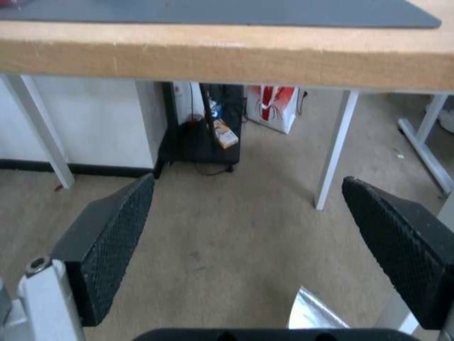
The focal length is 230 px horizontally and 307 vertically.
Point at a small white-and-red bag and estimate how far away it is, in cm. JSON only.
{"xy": [273, 106], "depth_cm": 134.7}
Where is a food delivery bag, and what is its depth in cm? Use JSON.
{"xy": [314, 313], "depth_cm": 49.5}
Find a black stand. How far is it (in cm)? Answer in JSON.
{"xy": [203, 137], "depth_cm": 125.0}
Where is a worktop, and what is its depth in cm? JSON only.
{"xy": [227, 57], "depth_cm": 16.8}
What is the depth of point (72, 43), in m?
0.173
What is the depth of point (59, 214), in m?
1.036
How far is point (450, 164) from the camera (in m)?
1.247
